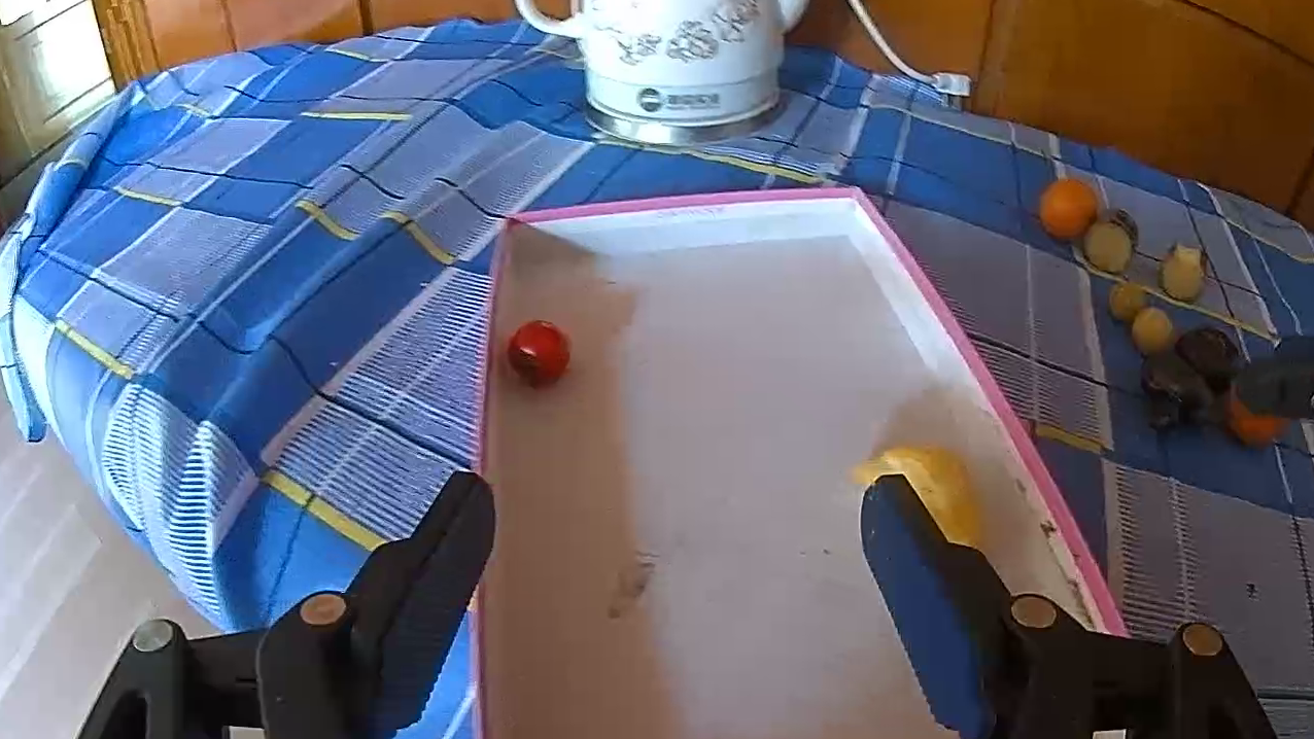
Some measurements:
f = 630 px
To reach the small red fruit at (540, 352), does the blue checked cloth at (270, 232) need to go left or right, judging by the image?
Right

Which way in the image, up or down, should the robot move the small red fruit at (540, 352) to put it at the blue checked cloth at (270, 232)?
Up

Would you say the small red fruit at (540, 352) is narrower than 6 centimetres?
Yes

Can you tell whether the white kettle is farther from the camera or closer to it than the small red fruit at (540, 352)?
Farther

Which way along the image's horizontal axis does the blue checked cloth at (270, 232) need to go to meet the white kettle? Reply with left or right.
Right

